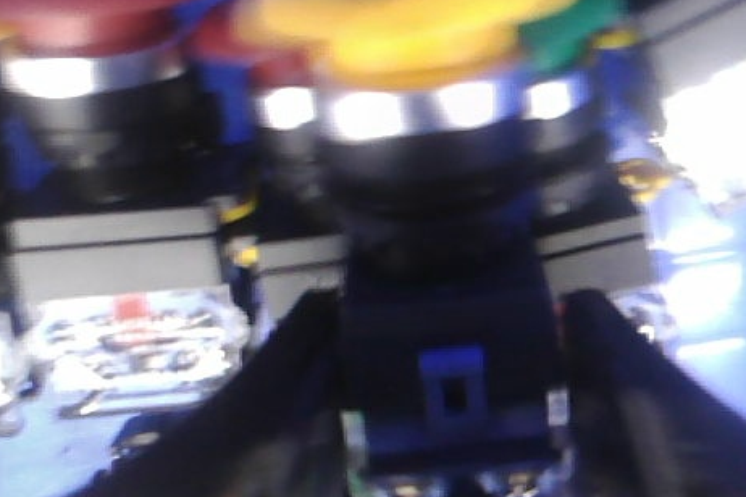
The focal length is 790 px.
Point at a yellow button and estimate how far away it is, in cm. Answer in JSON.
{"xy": [407, 18], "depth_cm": 8.8}
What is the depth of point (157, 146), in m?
0.126
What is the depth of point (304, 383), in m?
0.090
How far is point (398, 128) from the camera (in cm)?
9.3
